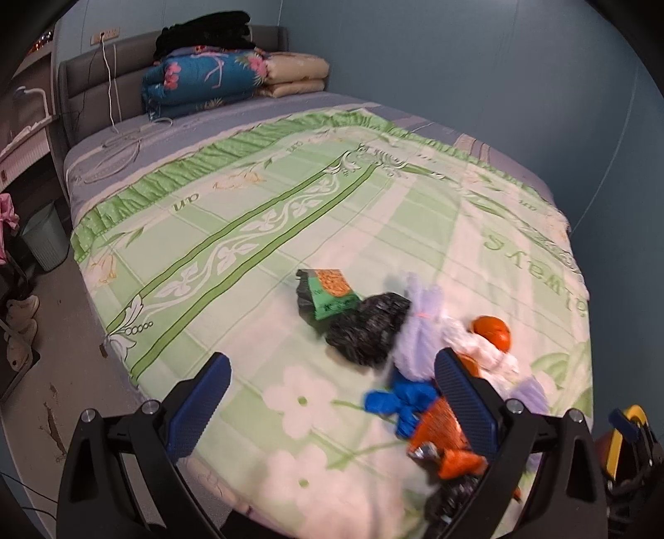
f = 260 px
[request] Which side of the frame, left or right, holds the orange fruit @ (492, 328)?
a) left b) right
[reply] b) right
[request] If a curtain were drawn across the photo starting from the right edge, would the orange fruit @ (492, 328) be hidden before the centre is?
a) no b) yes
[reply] b) yes
